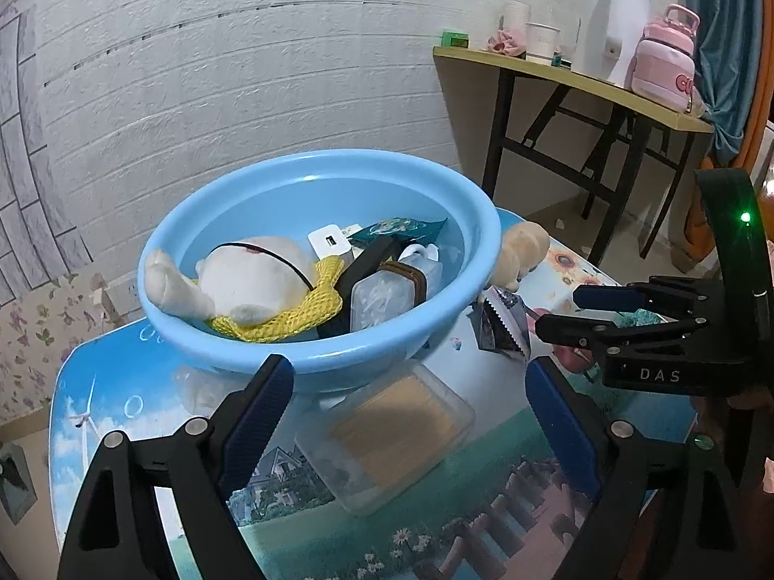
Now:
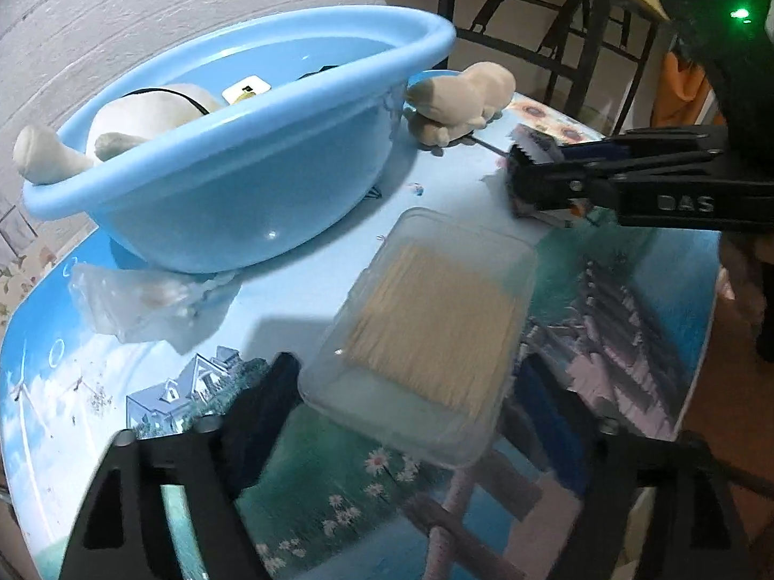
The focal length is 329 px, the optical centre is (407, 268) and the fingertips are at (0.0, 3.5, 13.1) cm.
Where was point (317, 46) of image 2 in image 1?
[387, 190]
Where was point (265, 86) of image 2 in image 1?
[347, 244]
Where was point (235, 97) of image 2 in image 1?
[321, 248]
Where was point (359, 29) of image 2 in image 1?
[425, 186]
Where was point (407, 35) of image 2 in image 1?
[465, 214]
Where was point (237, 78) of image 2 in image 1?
[321, 221]
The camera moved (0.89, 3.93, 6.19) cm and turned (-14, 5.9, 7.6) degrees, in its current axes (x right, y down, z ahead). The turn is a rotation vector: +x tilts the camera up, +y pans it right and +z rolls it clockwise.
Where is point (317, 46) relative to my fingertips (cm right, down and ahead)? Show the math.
In image 1: (387, 190)
Lens distortion: too large to triangulate
Depth ≈ 21.4 cm
Right of the camera ≈ -7.3 cm
Down from the camera ≈ -18.0 cm
From the fingertips = (right, down, depth) - fingertips = (-7.3, -18.0, 21.4) - (0.0, 3.5, 13.1) = (-7.3, -21.5, 8.3) cm
Would the fingertips close on that exact spot? no
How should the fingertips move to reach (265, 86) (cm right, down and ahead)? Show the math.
In image 1: (347, 244)
Lens distortion: too large to triangulate
Depth ≈ 15.6 cm
Right of the camera ≈ -8.2 cm
Down from the camera ≈ -10.5 cm
From the fingertips = (right, down, depth) - fingertips = (-8.2, -10.5, 15.6) - (0.0, 3.5, 13.1) = (-8.2, -14.0, 2.5) cm
Would the fingertips close on that exact spot? no
